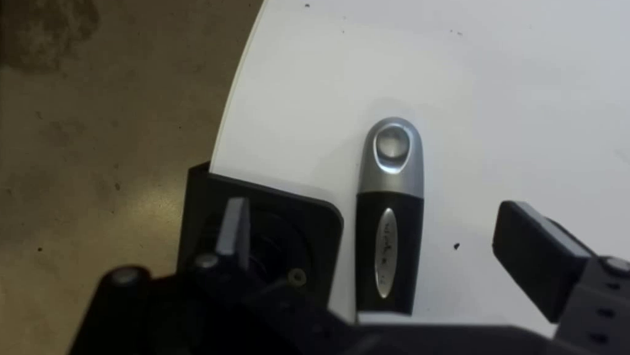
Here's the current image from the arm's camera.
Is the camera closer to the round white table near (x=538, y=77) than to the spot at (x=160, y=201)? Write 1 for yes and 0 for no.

1

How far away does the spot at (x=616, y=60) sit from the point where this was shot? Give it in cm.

approximately 18.7 cm

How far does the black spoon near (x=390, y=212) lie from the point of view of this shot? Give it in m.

approximately 0.196 m

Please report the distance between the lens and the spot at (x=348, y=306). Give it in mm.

approximately 228 mm

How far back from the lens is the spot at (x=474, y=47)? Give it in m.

approximately 0.197 m

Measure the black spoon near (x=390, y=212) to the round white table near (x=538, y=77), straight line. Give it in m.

approximately 0.083 m

